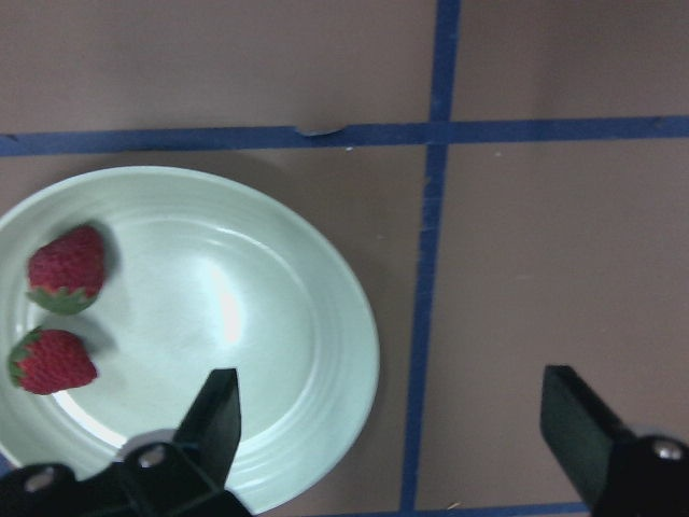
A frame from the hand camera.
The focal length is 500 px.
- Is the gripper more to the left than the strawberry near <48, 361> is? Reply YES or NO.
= NO
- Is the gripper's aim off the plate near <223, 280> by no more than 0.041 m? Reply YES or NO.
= NO
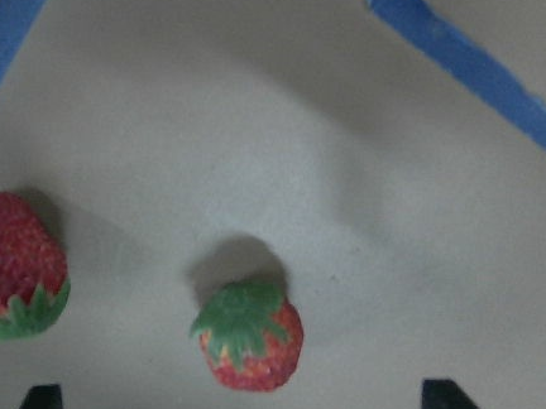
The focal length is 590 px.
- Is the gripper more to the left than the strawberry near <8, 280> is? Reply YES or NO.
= NO
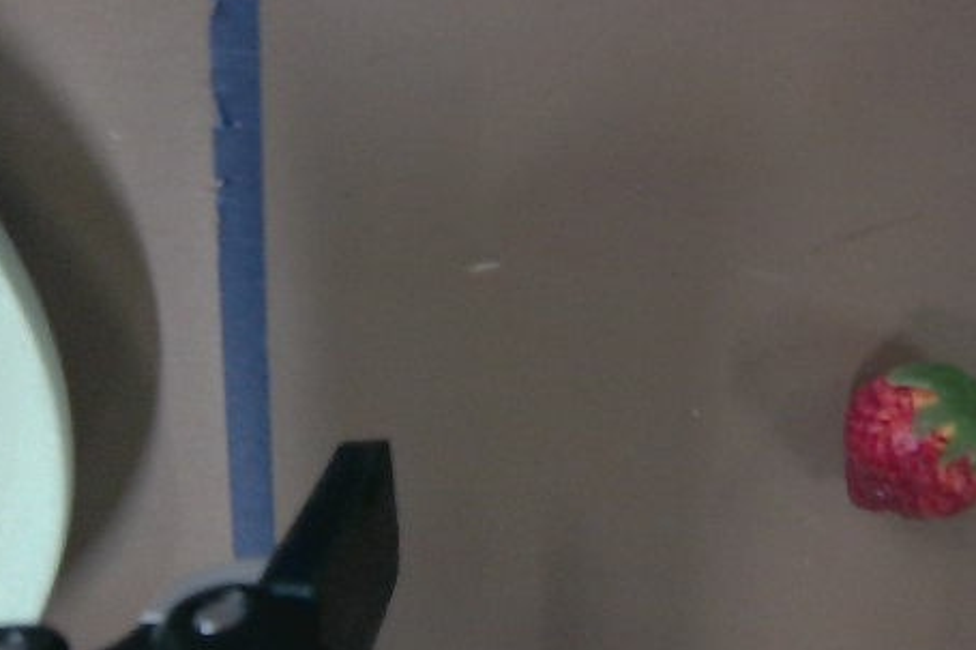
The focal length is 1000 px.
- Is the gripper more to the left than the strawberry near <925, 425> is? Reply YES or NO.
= YES
